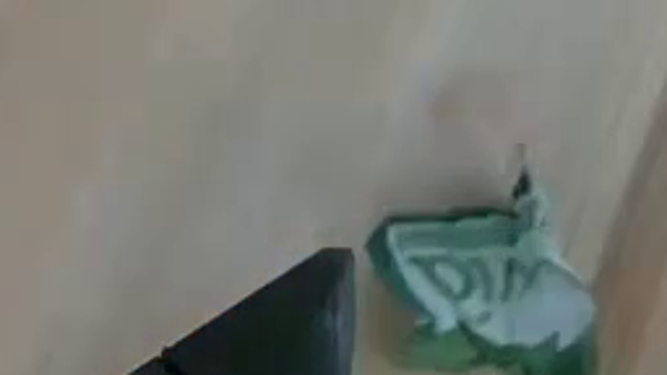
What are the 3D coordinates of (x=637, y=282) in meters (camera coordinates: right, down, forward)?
(0.054, 0.017, 0.145)

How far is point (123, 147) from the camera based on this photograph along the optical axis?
6.13 inches

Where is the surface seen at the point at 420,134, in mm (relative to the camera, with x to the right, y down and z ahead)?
(16, -10, 151)

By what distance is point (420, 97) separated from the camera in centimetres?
15.2

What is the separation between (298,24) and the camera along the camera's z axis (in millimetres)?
155

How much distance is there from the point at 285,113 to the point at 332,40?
1.6 centimetres

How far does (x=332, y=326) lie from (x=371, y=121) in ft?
0.217

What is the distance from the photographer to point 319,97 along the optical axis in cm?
15.3

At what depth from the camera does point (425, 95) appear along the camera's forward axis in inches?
5.96

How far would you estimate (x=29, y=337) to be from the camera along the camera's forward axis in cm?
15.8

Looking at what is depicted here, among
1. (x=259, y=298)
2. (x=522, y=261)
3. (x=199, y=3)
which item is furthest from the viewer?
(x=199, y=3)

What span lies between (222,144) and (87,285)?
0.111 feet

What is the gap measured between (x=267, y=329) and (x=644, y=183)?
0.089 m

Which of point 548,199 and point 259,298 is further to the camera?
point 548,199

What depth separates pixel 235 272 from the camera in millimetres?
153

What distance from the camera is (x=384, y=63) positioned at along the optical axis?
0.501 ft

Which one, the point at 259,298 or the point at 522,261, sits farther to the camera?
the point at 522,261

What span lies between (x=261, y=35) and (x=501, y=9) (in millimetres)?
43

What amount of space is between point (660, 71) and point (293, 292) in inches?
3.54

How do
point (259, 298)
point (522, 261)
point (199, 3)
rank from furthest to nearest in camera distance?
point (199, 3)
point (522, 261)
point (259, 298)

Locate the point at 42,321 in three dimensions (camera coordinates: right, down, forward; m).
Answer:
(-0.049, 0.023, 0.158)

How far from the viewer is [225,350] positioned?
8.0 cm

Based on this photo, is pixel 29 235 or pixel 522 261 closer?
pixel 522 261
